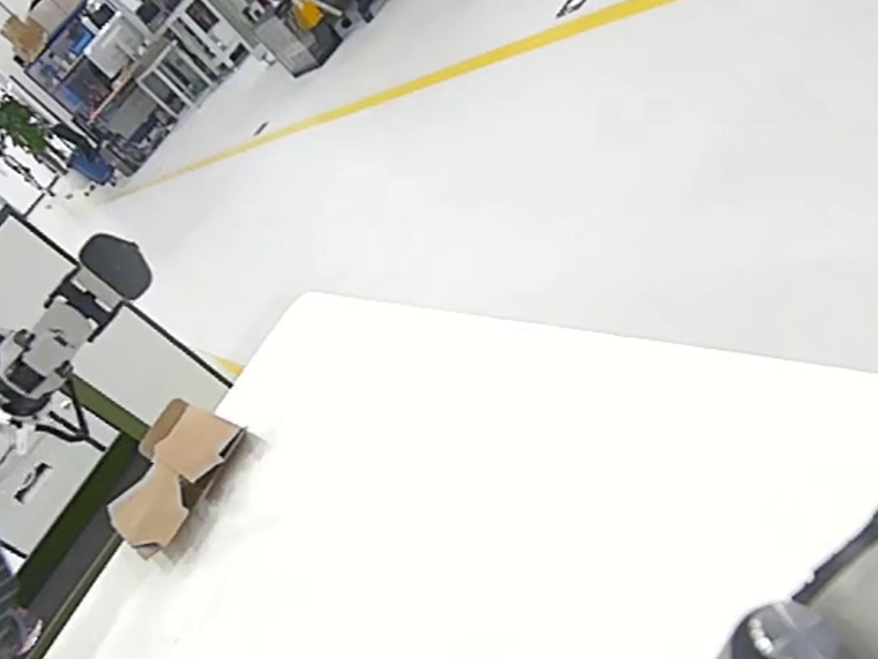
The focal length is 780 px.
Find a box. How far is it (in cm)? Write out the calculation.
Position in the image: (187, 445)
Opposite edges: (123, 539), (210, 413)
Span in the image = √((210 - 123)² + (539 - 413)²) = 153 px
True span ≈ 14.3 cm
Depth = focal length · true span / span in the image = 780 · 14.3 / 153 = 72.9 cm
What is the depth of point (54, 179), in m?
5.73
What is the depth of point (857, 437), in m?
0.33
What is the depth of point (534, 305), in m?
1.70
